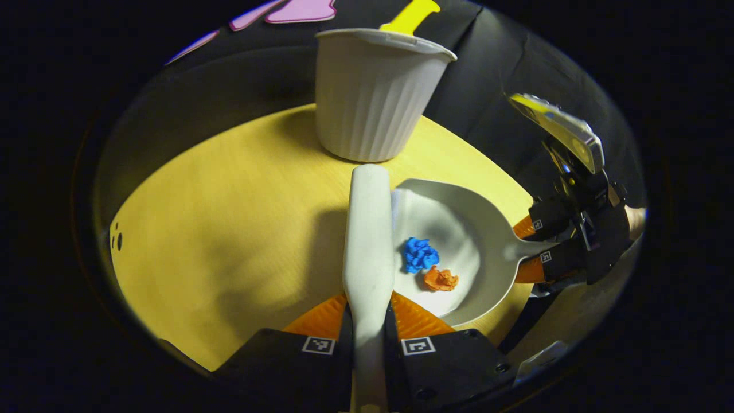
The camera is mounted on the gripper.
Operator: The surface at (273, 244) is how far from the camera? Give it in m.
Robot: Close to 0.226 m.
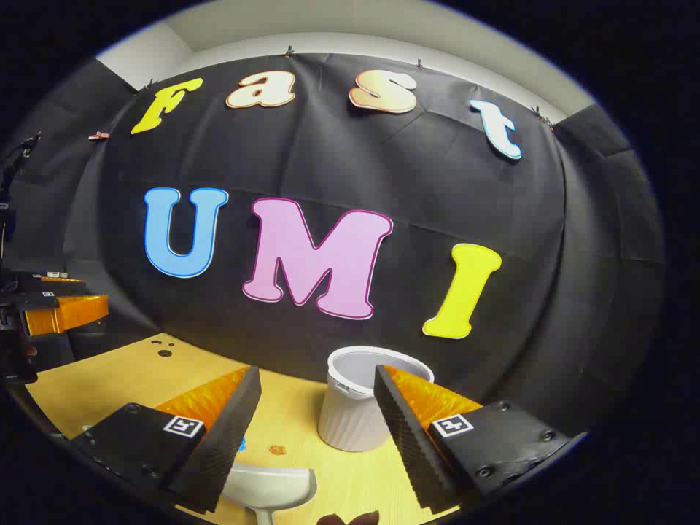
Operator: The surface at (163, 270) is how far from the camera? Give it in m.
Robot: Close to 0.508 m.
